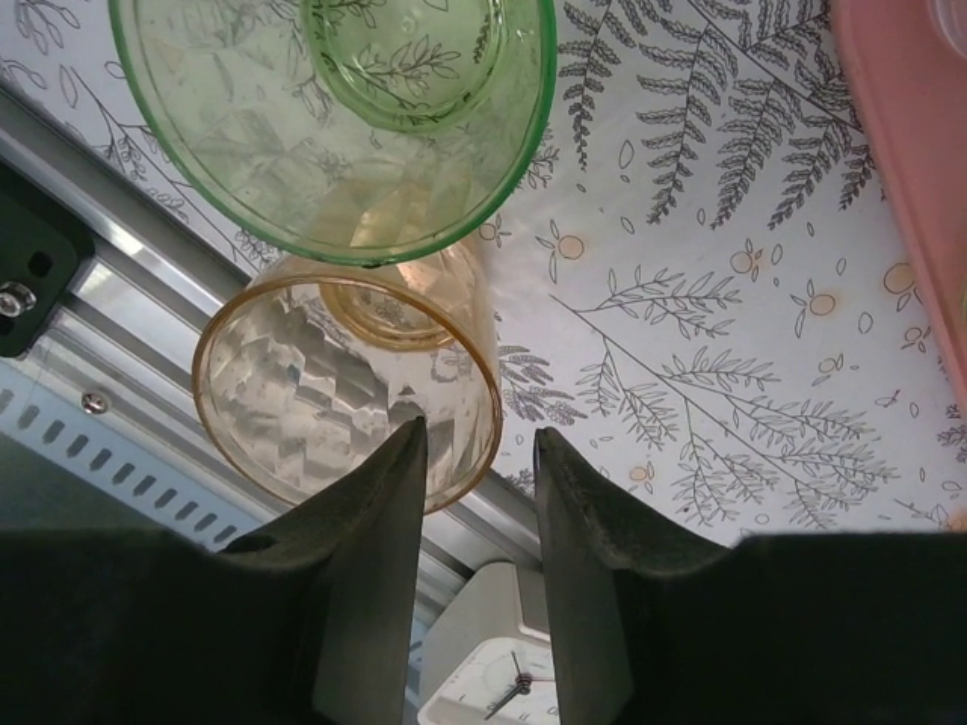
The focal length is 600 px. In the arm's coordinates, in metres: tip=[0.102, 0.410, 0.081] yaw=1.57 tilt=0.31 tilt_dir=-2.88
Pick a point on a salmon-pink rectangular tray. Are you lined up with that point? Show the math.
Salmon-pink rectangular tray: at (904, 71)
Spot straight below the gripper: (479, 436)
Error right in the picture: about 0.108 m
Error up in the picture: about 0.077 m
Picture right, in the arm's axes = (cos(yaw), sin(yaw)) = (cos(1.57), sin(1.57)) = (0.001, 1.000)
Picture up, in the arm's axes = (-sin(yaw), cos(yaw)) = (-1.000, 0.001)
Move = error right * picture right + error up * picture up = 0.108 * (0.001, 1.000) + 0.077 * (-1.000, 0.001) = (-0.077, 0.108) m
Goal = tip + move = (0.102, 0.410) + (-0.077, 0.108) = (0.025, 0.518) m
Length of the move = sqrt((-0.077)^2 + 0.108^2) = 0.133 m
Lined up (within 0.02 m)? 0.133 >= 0.02, so no
